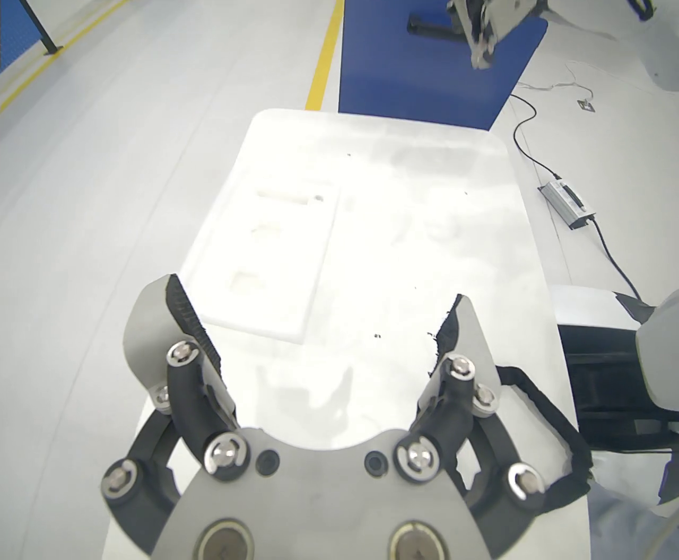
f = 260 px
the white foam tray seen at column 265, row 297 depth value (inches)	14.1
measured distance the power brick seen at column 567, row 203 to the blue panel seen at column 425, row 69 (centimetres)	121.4
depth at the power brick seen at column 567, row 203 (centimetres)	121.6
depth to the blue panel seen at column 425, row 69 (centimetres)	54.7
